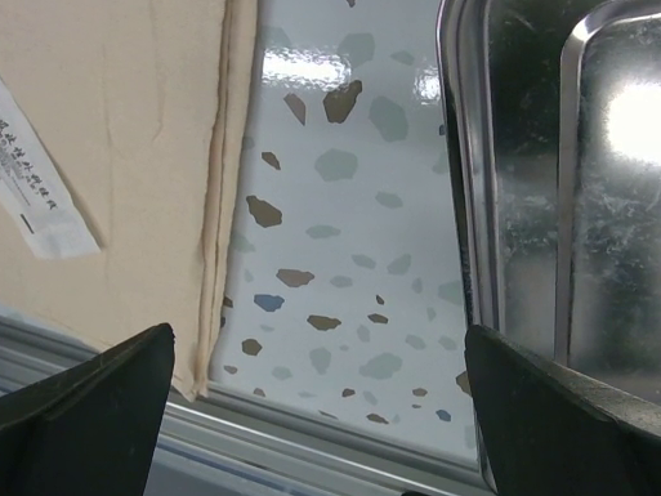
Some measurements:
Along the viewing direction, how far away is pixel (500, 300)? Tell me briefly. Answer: The image puts pixel (500, 300) at a depth of 8.9 in.
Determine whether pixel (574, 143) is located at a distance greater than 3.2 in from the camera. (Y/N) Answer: Y
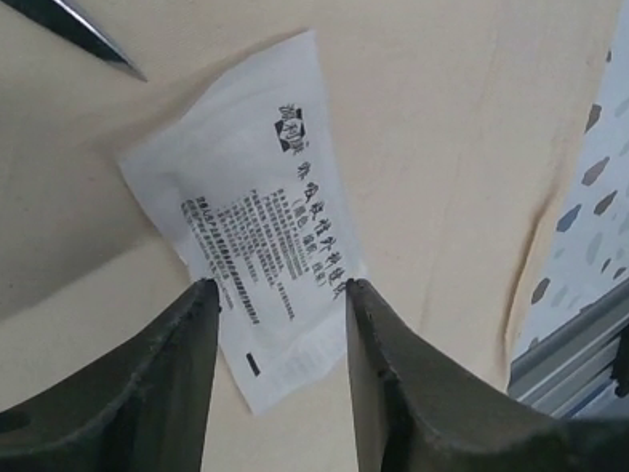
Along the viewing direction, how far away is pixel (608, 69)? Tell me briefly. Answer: The image puts pixel (608, 69) at a depth of 10.4 in.
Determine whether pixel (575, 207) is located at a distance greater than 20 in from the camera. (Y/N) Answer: N
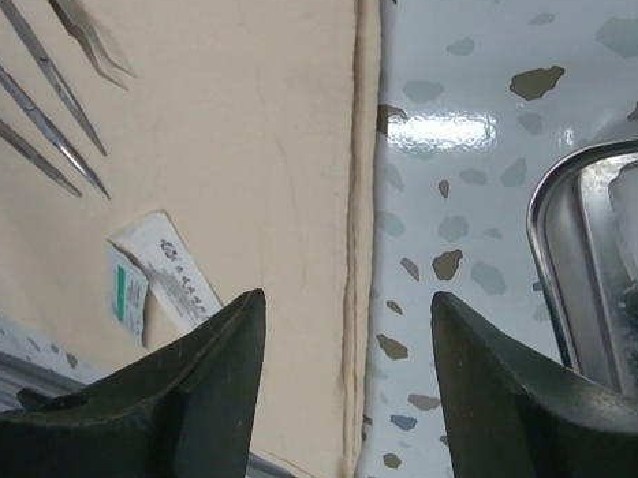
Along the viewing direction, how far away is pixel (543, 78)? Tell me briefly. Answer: The image puts pixel (543, 78) at a depth of 7.4 in.
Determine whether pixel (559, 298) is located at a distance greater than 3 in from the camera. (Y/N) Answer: Y
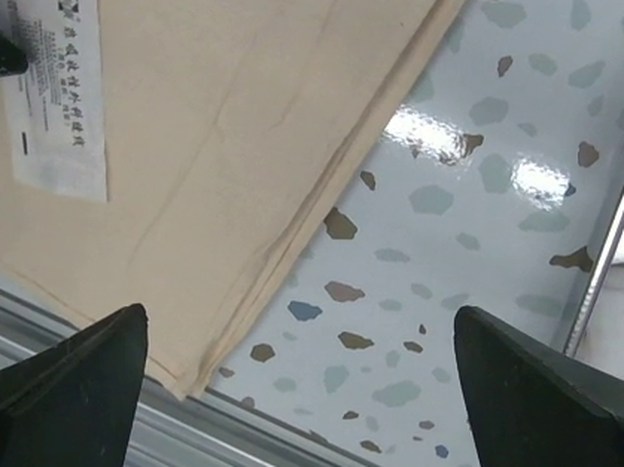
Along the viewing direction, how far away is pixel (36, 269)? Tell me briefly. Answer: The image puts pixel (36, 269) at a depth of 13.9 in.
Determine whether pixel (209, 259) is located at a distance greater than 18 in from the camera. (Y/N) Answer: N
